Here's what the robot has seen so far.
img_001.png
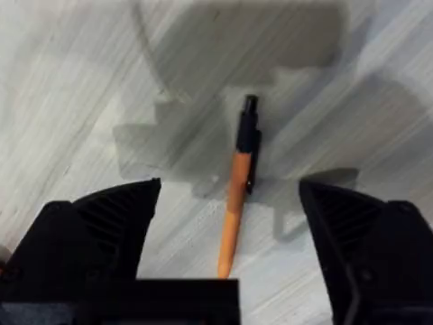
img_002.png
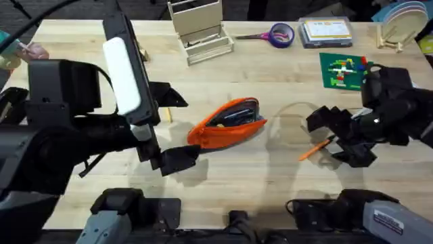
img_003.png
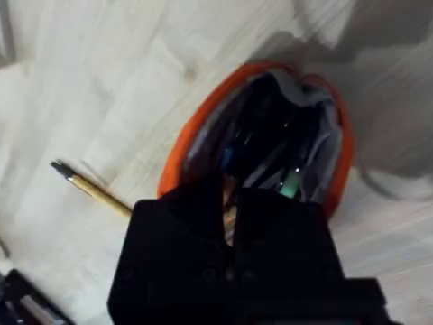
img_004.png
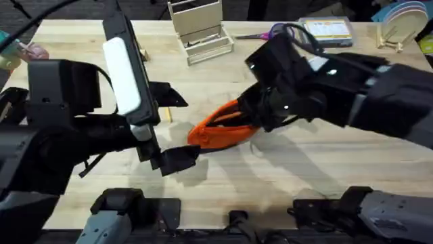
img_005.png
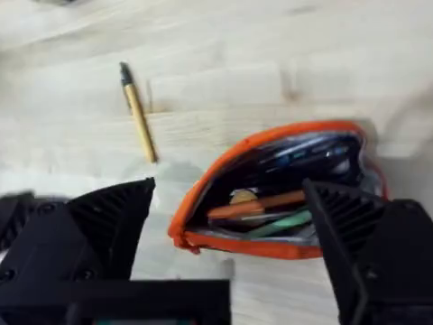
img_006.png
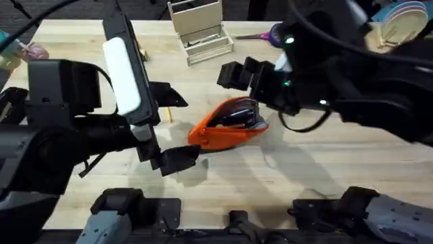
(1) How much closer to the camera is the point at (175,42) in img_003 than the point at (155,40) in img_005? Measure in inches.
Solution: 7.1 inches.
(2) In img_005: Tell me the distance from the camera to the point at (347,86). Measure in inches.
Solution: 12.5 inches.
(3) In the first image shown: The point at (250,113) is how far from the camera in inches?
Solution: 7.2 inches.
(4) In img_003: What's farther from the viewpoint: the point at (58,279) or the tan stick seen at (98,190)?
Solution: The point at (58,279).
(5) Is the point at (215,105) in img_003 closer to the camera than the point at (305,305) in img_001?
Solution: Yes.
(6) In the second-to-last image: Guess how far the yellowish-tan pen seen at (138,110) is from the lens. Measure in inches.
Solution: 17.9 inches.
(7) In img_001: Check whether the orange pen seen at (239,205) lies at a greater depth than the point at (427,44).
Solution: Yes.
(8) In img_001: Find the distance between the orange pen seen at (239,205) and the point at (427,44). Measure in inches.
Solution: 5.3 inches.
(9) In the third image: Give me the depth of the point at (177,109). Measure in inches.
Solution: 11.4 inches.
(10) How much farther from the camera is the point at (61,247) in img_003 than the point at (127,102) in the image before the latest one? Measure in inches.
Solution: 3.3 inches.
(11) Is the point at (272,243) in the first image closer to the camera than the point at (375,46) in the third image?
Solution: No.
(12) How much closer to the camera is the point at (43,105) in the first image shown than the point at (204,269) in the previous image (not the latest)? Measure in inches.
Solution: 8.6 inches.
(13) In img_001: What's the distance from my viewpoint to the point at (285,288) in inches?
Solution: 10.1 inches.
